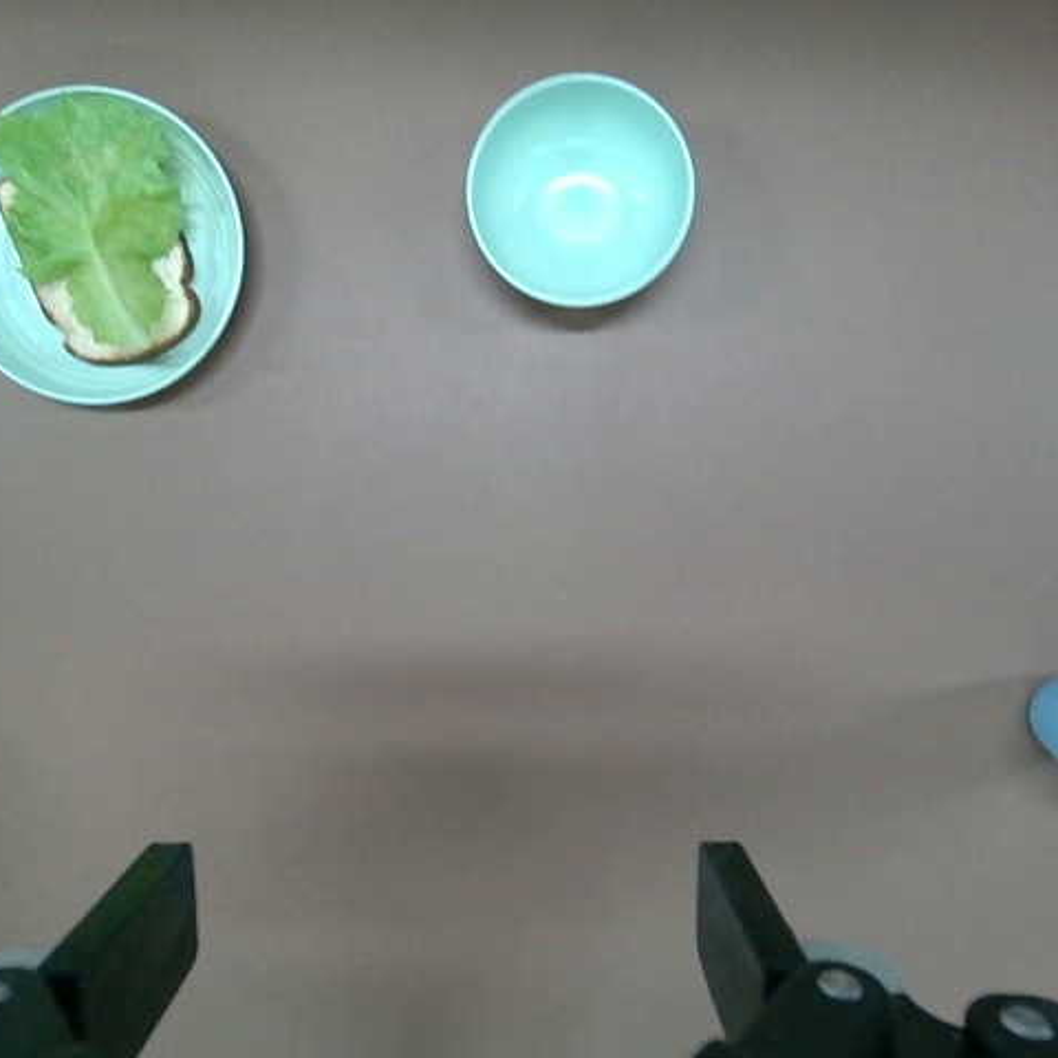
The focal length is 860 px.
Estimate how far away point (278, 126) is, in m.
0.56
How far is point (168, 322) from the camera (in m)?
0.54
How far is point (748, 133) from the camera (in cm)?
54.7
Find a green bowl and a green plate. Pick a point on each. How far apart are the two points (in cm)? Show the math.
Green bowl: at (580, 188), depth: about 54.5 cm
Green plate: at (212, 210), depth: about 55.2 cm
Gap across the image: about 23.9 cm
Depth gap = 55.2 - 54.5 = 0.7 cm
Distance = sqrt(gap across the image^2 + depth gap^2) = sqrt(23.9^2 + 0.7^2) = 23.9 cm
